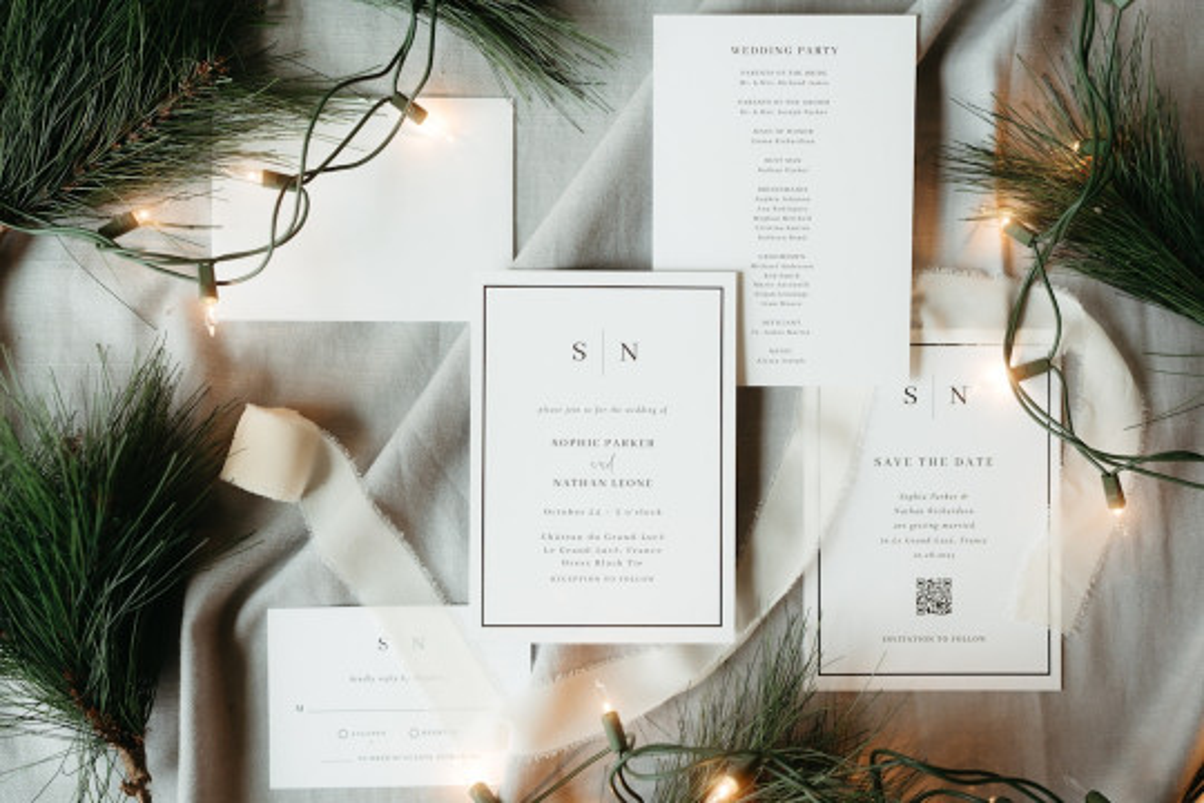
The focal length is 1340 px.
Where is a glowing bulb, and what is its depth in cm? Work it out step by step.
Pixel: (208, 295)
Edge pixels: (204, 264), (212, 335)
Apparent span = √((212 − 204)² + (335 − 264)²) = 71 px
Real span ≈ 3.4 cm
Distance = focal length × real span ÷ apparent span = 1340 × 3.4 ÷ 71 = 64.2 cm
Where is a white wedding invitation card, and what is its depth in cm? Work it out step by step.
Pixel: (792, 184)
Edge pixels: (752, 18), (837, 380)
Apparent span = √((837 − 752)² + (380 − 18)²) = 372 px
Real span ≈ 17.9 cm
Distance = focal length × real span ÷ apparent span = 1340 × 17.9 ÷ 372 = 64.5 cm
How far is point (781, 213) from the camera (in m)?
0.650
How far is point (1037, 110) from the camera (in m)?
0.653
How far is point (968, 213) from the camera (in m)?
0.657
